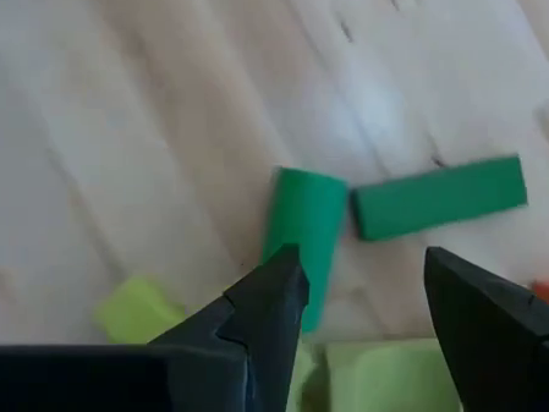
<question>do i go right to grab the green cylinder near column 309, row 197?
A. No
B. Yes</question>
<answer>A</answer>
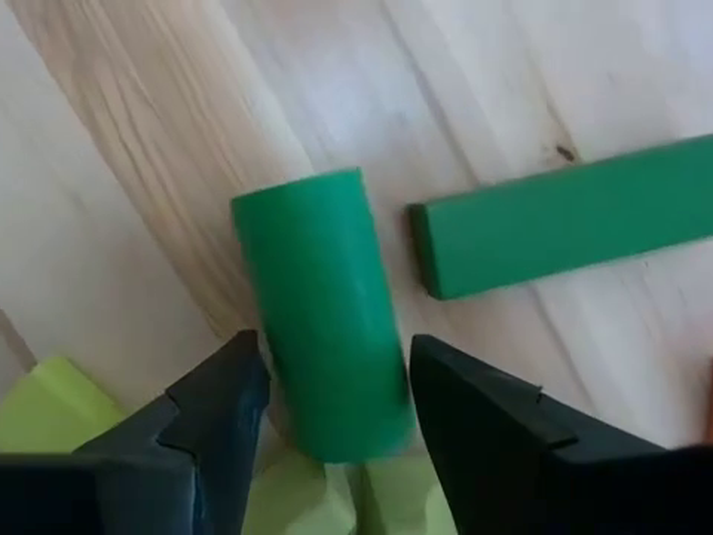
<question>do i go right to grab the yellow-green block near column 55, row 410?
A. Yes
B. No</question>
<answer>B</answer>
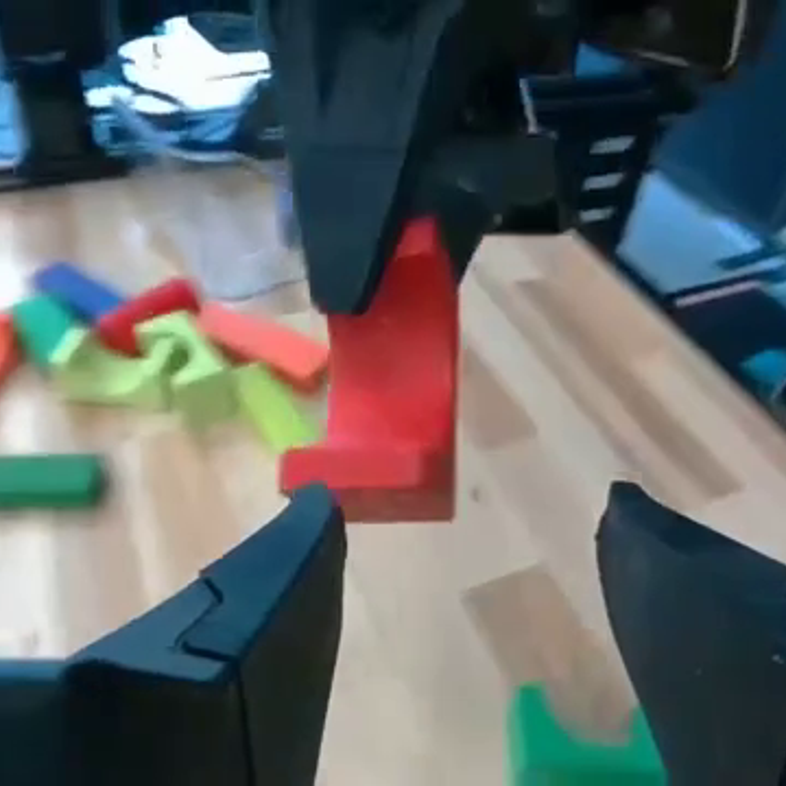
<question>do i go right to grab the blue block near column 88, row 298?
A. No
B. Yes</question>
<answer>A</answer>
